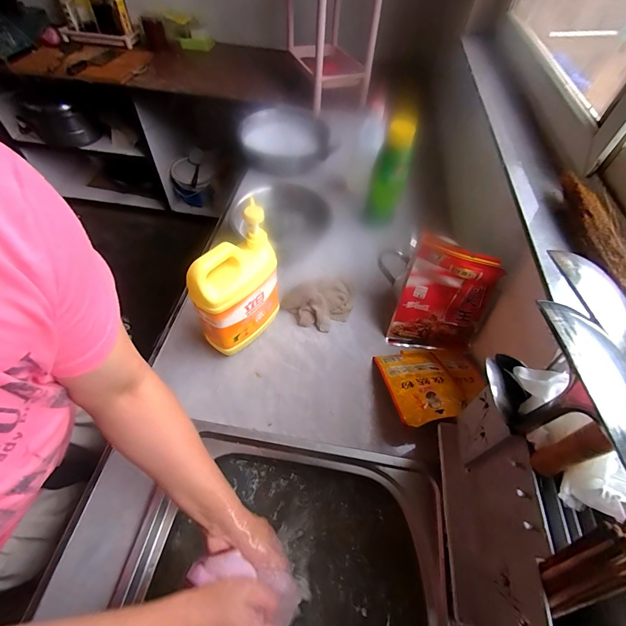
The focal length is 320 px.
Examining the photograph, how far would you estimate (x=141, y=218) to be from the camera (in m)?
1.988

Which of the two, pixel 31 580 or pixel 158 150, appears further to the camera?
pixel 158 150

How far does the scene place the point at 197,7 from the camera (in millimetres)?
1552

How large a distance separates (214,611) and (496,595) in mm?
285

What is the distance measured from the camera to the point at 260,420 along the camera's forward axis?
1.799 ft

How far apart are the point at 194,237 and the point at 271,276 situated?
1.659 m

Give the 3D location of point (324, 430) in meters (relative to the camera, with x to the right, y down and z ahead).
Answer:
(0.020, 0.196, 0.542)

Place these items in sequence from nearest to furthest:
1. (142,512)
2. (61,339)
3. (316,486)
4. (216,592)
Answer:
(61,339) → (216,592) → (142,512) → (316,486)

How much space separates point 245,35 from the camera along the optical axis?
1641 millimetres

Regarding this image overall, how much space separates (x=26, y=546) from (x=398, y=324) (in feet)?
2.279

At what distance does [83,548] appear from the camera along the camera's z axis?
17.35 inches

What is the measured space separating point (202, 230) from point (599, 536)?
2081 mm

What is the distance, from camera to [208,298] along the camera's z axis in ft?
1.518

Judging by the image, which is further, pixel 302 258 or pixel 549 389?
pixel 302 258

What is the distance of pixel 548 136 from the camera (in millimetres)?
690

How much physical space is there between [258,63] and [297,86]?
0.824ft

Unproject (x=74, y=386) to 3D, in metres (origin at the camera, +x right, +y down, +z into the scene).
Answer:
(-0.226, 0.070, 0.307)

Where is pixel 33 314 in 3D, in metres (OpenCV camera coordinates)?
(-0.178, 0.001, 0.207)

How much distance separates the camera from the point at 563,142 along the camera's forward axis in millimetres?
638

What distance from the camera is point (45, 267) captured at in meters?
0.204

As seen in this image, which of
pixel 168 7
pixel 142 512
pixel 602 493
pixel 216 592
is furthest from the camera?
pixel 168 7

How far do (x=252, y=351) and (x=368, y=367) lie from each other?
0.733 feet
